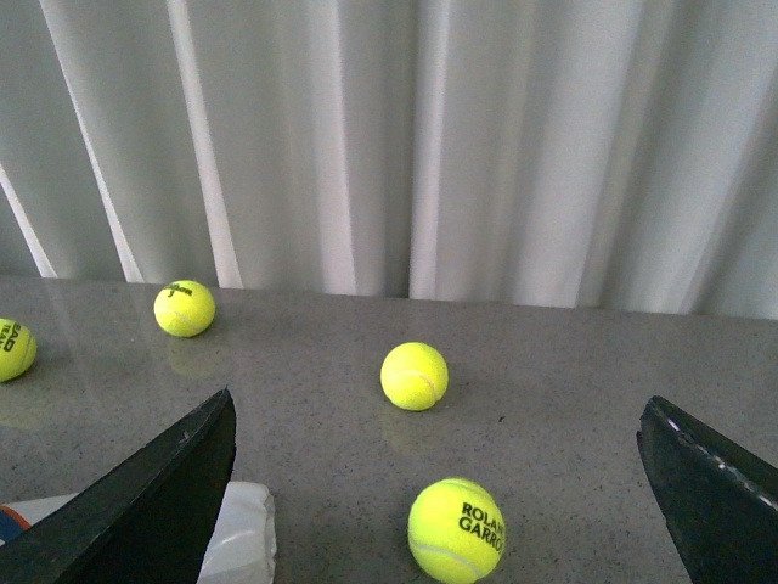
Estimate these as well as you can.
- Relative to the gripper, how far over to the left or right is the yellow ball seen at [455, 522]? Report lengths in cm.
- 3.5 cm right
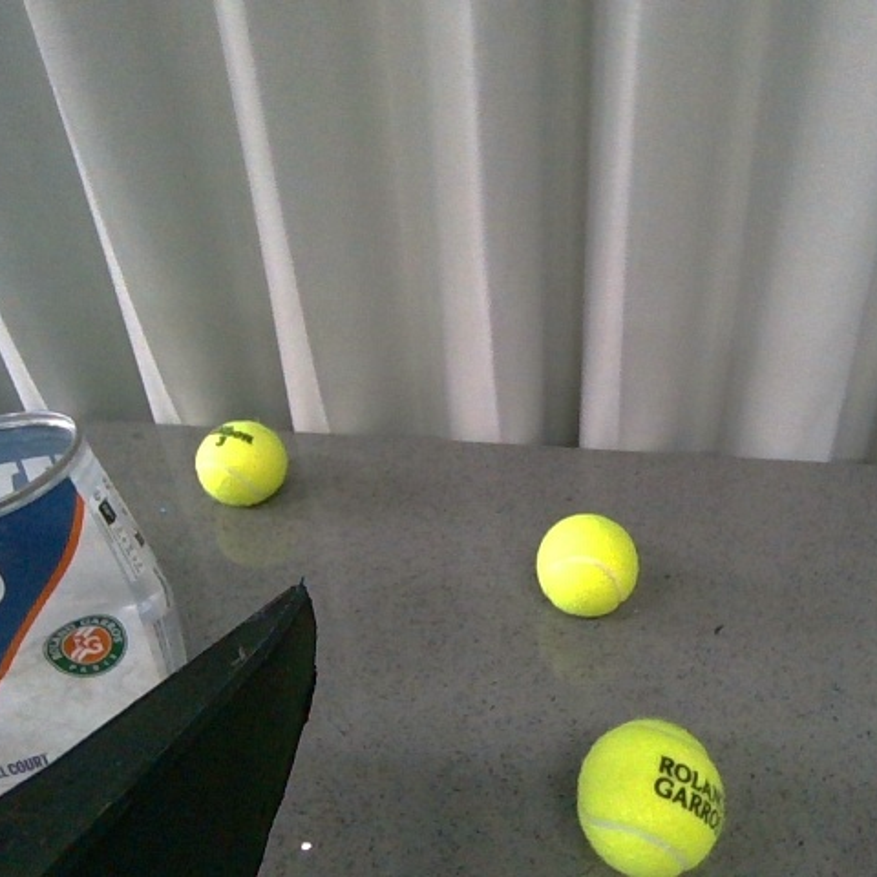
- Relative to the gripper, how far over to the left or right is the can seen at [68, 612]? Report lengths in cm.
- 18.4 cm left
